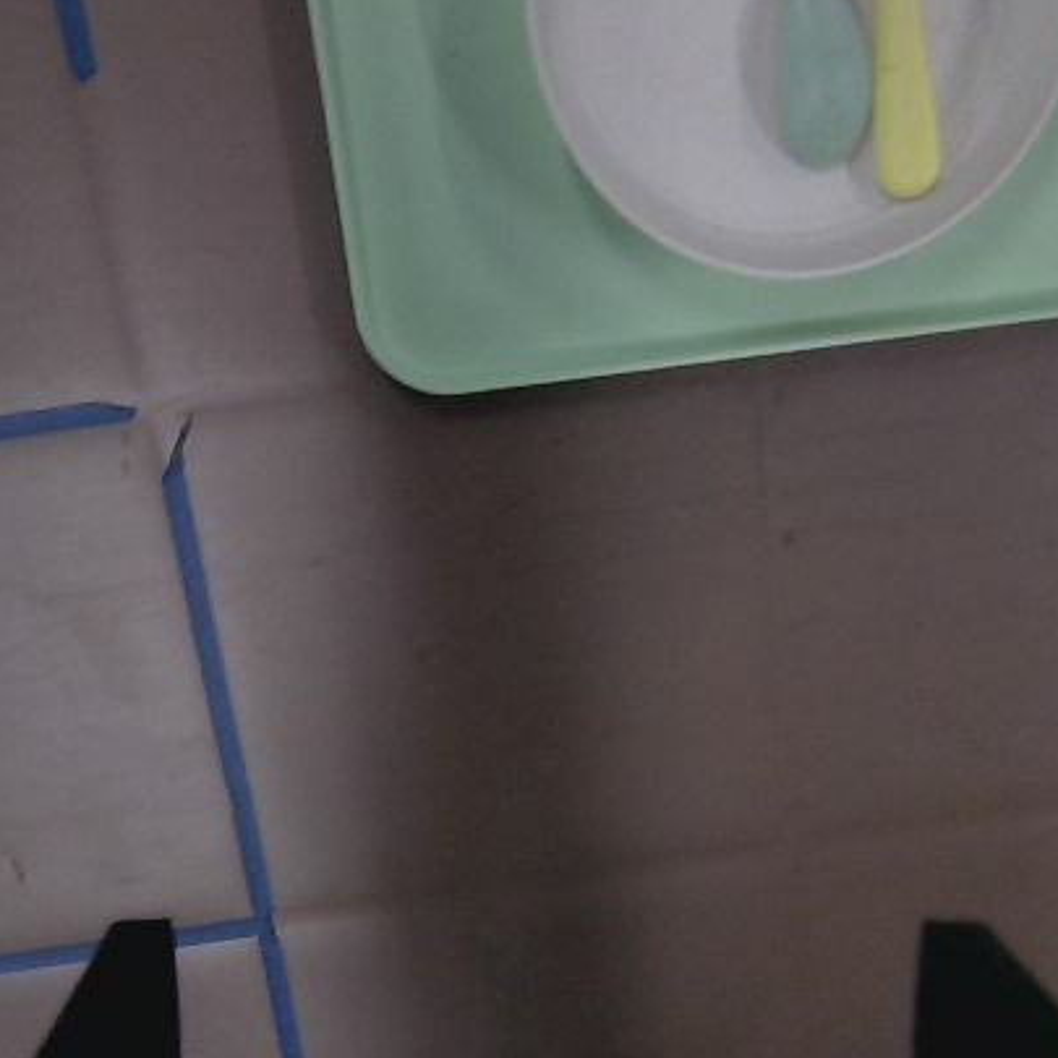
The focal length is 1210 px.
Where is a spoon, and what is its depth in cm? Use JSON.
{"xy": [821, 37], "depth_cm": 40.9}
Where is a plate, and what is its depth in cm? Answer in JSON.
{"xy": [649, 22], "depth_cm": 41.0}
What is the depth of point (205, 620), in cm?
47.3
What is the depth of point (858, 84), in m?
0.413
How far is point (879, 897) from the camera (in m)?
0.517
